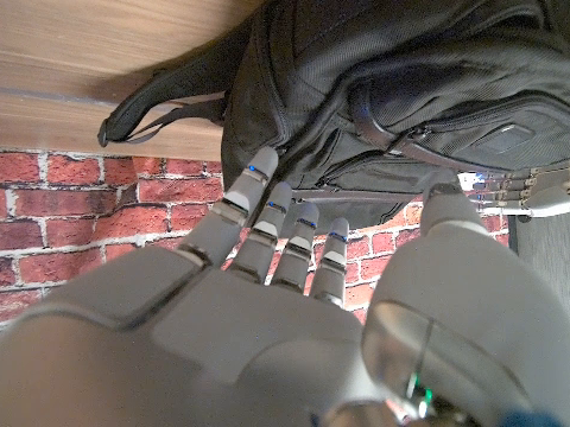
Q1. Range to the surface at (x=344, y=138), in centimeters? A rough figure will do. Leave out the unit.
A1. 24

Q2. Estimate how far the surface at (x=568, y=82) lies from the surface at (x=168, y=21) in the physical scene. Use centimeters. A rough figure will do. Leave out the unit.
A2. 34

Q3. How long would a straight line from the surface at (x=344, y=138) to the surface at (x=135, y=217) be, in centimeters? A rough figure will do. Leave out the unit.
A3. 56

Q4. Compute the depth of the surface at (x=135, y=217) in camera coordinates. Use centimeters. A rough figure will do. Leave out the unit.
A4. 64

Q5. I'd like to know the distance between the surface at (x=203, y=138) and the surface at (x=32, y=220). Use centimeters. A rough figure will do. Leave out the unit.
A5. 42

Q6. Between the surface at (x=203, y=138) and the surface at (x=101, y=116), which is further from where the shot was taken?
A6. surface at (x=203, y=138)

